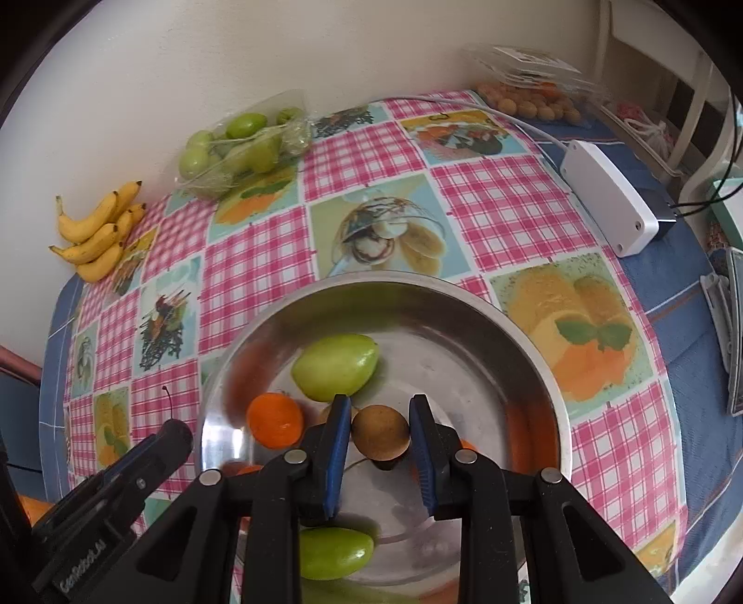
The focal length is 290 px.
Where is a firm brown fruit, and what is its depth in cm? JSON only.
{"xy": [381, 433], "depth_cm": 11.4}
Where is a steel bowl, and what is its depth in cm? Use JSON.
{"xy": [533, 352], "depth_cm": 14.1}
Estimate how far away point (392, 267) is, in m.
0.216
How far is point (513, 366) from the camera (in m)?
0.152
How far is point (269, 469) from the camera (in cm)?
7.2
